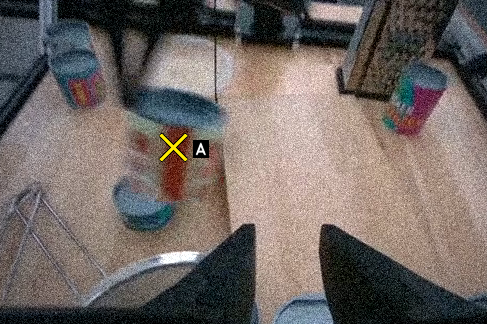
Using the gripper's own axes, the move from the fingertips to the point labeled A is 2.4 in left, 0.2 in up and 4.4 in forward.
